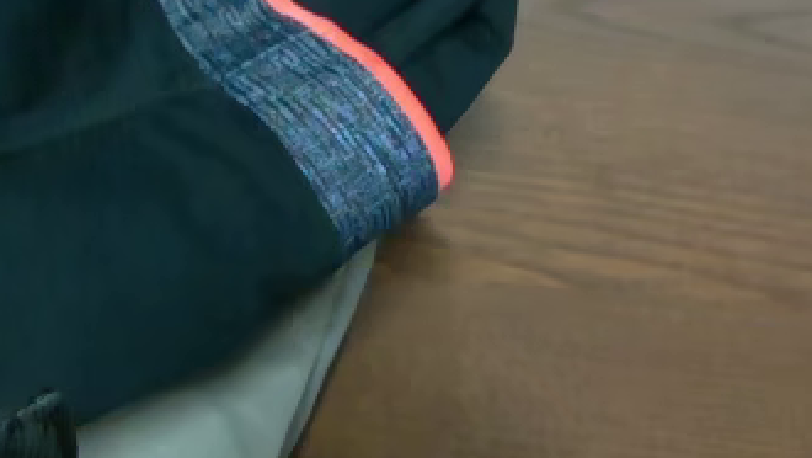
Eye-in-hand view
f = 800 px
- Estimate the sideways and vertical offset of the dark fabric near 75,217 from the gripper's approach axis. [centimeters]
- Move 9.1 cm left and 2.9 cm down.
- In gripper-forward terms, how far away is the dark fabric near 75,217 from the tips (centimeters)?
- Around 9.3 cm forward.
